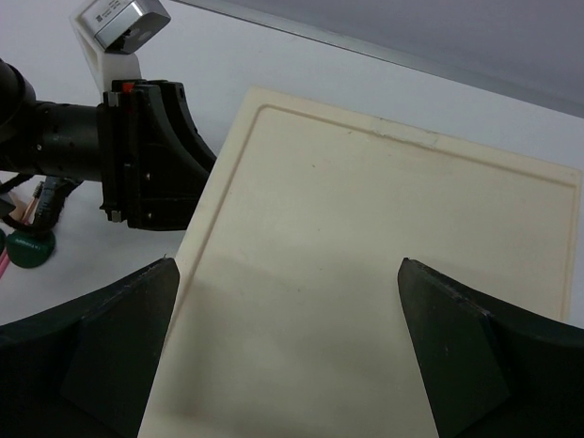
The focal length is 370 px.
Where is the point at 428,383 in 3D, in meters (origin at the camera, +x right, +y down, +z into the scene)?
(0.043, 0.052, 0.117)

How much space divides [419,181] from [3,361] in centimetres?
16.2

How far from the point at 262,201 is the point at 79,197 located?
35.5 cm

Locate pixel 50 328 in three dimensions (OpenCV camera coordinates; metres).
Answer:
(-0.051, 0.023, 0.076)

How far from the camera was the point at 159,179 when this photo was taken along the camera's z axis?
25.2 centimetres

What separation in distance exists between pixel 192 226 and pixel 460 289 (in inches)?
4.52

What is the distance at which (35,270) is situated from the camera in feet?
1.344

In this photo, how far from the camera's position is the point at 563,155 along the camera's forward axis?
43.1cm

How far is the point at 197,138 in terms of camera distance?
28.6cm

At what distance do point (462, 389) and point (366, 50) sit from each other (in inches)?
19.16

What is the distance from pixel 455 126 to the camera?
1.469ft

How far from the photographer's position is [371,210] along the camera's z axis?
0.171 meters

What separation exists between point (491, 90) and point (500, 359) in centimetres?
48.7

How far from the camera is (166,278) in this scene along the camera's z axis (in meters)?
0.137

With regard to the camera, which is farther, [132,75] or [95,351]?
[132,75]

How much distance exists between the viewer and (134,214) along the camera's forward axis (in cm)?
25.9

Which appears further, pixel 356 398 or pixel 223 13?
pixel 223 13

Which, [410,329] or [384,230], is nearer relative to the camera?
[410,329]

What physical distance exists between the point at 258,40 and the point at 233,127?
36.8 cm

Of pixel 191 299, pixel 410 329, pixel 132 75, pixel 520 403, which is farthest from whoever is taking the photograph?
pixel 132 75

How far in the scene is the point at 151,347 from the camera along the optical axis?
12.2cm

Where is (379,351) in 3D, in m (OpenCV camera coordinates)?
(0.036, 0.054, 0.153)

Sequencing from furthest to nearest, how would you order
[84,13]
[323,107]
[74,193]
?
[74,193] → [84,13] → [323,107]
